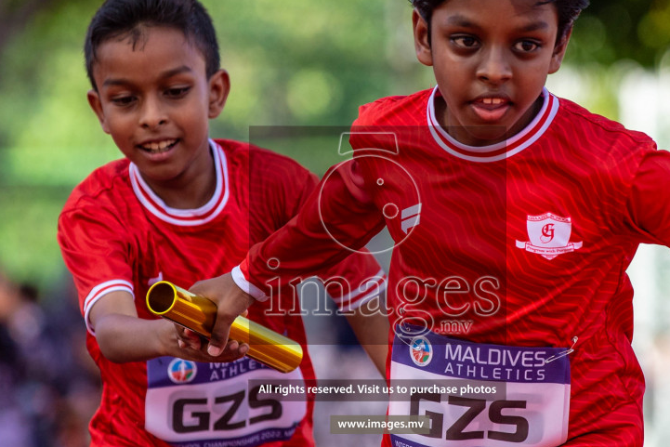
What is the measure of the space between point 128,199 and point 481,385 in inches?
46.2

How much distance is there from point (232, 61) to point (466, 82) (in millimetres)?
54628

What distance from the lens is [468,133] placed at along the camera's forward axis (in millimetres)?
7607

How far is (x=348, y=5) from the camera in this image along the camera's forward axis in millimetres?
64508

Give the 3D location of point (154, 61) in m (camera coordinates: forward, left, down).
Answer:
(7.95, 0.40, -0.36)

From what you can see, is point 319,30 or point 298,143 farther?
point 319,30

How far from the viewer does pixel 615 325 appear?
25.3 feet

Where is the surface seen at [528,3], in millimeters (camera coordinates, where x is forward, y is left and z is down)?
(7226, -388, -442)

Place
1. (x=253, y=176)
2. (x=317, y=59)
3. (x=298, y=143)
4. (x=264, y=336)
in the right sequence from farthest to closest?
(x=317, y=59), (x=298, y=143), (x=253, y=176), (x=264, y=336)

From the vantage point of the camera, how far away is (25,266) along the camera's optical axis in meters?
40.1

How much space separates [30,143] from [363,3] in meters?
6.51

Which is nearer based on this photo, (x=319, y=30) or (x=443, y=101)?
(x=443, y=101)

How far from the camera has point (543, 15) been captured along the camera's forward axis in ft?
23.8

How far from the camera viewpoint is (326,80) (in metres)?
66.0

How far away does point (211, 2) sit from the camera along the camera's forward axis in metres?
60.5

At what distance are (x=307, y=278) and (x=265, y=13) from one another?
5574 centimetres

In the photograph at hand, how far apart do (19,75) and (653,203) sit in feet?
183

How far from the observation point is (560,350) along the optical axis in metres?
7.54

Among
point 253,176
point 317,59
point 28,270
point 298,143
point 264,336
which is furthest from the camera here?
point 317,59

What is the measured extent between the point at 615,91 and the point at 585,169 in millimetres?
20801

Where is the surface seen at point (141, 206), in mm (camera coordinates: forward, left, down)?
(8304, 445, -38)

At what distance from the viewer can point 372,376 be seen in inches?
392

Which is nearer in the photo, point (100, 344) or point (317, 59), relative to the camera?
point (100, 344)
